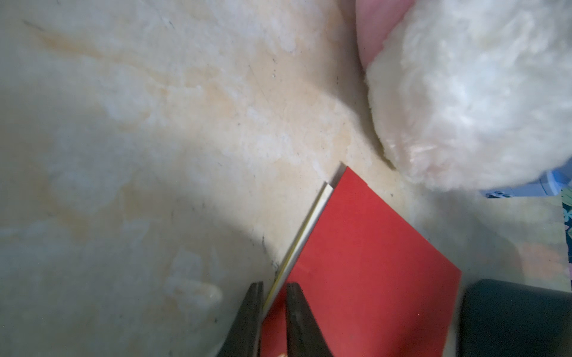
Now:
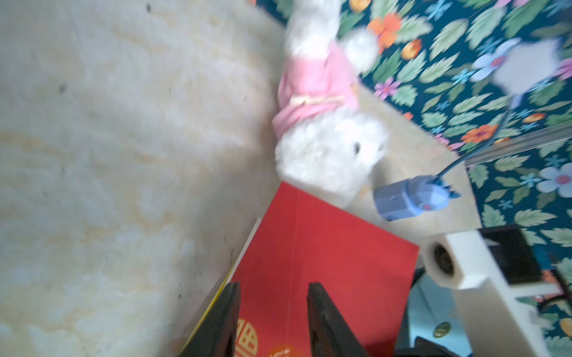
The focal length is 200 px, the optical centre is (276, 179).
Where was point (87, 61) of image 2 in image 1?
out of view
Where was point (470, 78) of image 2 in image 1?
out of view
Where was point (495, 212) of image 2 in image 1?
out of view
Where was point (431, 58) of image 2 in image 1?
out of view
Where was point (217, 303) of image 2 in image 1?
on the gripper
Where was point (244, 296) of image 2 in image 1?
moved
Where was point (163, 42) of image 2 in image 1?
out of view
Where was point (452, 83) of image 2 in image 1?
out of view
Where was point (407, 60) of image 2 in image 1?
out of view
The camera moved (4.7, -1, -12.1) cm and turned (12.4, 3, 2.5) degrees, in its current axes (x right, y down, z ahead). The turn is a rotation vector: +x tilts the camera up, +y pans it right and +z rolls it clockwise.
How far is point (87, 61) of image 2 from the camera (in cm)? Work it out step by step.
Match in image 1: out of view, so can't triangulate
Depth ≈ 19.3 cm
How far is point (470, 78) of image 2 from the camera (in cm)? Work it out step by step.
Match in image 1: out of view, so can't triangulate
Depth ≈ 47.7 cm
